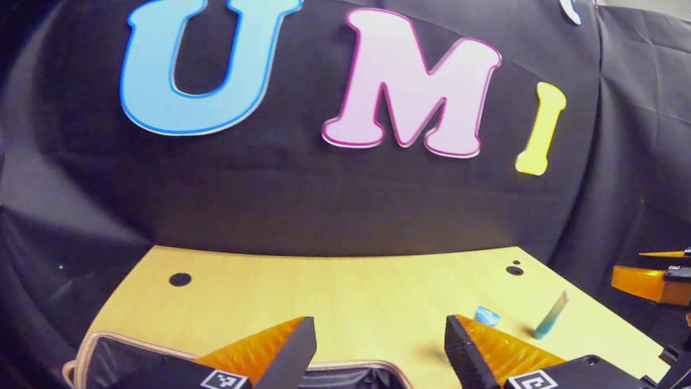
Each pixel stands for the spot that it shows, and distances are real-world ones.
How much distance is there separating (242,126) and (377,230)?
0.389 meters

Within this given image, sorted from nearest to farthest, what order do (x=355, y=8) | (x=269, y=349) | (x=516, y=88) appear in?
(x=269, y=349) → (x=355, y=8) → (x=516, y=88)

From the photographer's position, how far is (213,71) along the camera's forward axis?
0.386 meters

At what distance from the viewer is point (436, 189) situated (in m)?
0.585

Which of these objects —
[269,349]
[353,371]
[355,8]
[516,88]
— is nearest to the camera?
[269,349]

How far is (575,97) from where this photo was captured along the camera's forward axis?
0.523 meters

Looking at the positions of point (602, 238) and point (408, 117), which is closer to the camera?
point (408, 117)

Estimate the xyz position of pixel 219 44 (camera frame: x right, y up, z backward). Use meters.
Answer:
(-0.232, 0.294, -0.367)

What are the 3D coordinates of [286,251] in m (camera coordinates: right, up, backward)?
(-0.139, -0.150, -0.606)

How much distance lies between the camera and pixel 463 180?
0.585 m

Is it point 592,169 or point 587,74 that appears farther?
point 592,169

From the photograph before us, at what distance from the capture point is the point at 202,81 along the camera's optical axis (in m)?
0.388

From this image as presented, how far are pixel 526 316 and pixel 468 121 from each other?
1.653 feet

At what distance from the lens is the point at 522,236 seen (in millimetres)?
701

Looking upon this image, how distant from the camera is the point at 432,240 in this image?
0.653 m

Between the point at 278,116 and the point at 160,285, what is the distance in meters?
0.466

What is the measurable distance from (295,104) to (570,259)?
1068 millimetres

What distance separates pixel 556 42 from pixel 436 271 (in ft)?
2.637

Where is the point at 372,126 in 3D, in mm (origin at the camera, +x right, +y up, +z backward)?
(47, 144, -489)

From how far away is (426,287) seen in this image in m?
0.551

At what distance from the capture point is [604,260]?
0.630 metres

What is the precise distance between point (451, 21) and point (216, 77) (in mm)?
477
